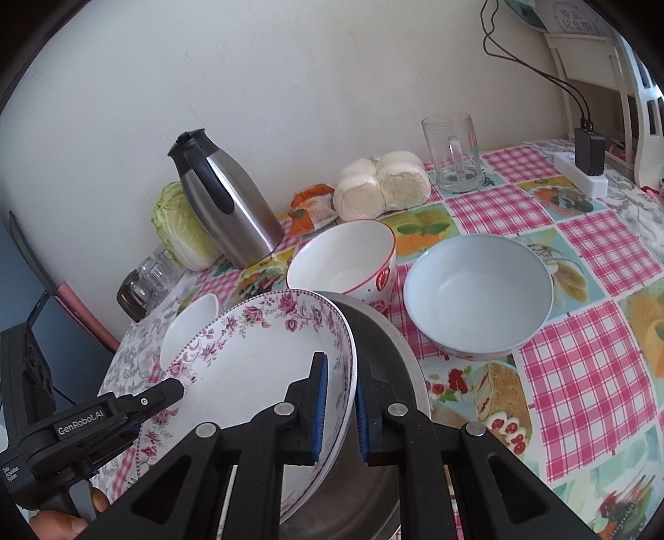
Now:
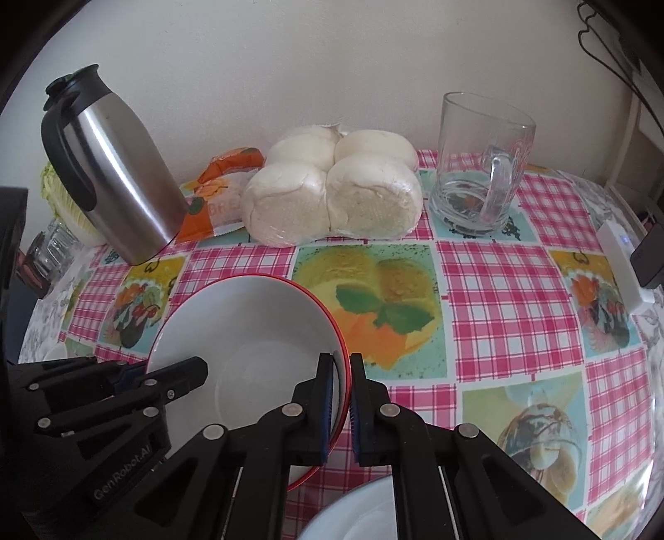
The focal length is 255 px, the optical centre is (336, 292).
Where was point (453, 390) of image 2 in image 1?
hidden
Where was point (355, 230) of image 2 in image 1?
[398, 203]
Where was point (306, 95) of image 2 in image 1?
[345, 145]
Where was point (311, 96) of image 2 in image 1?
[349, 145]
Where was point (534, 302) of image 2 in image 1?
[508, 206]
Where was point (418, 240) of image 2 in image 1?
[434, 201]
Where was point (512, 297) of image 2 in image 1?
[493, 207]
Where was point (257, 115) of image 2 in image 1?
[316, 164]
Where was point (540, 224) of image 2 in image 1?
[508, 175]
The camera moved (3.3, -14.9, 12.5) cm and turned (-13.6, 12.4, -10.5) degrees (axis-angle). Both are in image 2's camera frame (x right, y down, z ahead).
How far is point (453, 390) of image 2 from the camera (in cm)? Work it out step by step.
In image 1: hidden, so can't triangulate
Estimated depth ~ 14.0 cm
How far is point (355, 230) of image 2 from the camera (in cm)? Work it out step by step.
In image 1: (398, 203)
Lens distortion: too large to triangulate
Estimated depth ~ 20.2 cm
